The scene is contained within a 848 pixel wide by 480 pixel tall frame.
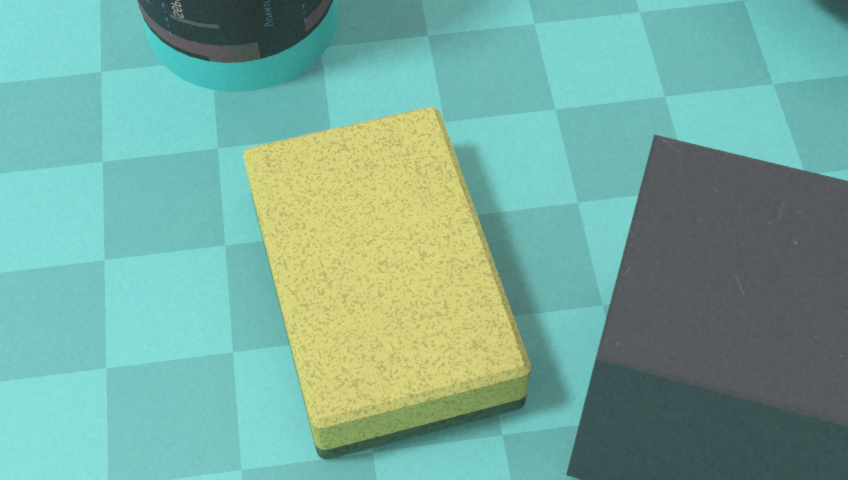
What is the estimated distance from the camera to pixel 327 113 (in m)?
0.42

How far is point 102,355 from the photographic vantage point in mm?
374

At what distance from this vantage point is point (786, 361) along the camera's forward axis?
0.29 metres

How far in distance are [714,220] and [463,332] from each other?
77 mm

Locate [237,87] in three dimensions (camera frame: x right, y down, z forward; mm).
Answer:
(-60, -49, 421)

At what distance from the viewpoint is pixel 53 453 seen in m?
0.36

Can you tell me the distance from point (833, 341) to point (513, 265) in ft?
0.38

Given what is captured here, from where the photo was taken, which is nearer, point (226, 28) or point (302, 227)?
point (302, 227)

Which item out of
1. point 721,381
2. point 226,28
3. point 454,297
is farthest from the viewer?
point 226,28

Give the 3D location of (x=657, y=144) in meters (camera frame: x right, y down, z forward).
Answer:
(0.058, -0.024, 0.322)

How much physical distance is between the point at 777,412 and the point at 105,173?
222mm

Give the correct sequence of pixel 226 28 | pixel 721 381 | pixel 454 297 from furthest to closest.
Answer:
pixel 226 28 > pixel 454 297 > pixel 721 381

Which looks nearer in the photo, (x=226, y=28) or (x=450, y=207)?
(x=450, y=207)

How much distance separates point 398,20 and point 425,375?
0.479 feet

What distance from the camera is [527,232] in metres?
0.40

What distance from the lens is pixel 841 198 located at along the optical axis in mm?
314

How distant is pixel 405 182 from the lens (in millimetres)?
375

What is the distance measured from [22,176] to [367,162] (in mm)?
112

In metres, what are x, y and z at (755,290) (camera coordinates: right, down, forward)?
(0.077, 0.012, 0.301)

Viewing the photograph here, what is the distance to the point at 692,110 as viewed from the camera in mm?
419

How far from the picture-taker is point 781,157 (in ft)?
1.34

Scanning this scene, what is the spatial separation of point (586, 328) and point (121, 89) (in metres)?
0.17

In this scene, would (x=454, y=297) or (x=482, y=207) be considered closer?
(x=454, y=297)
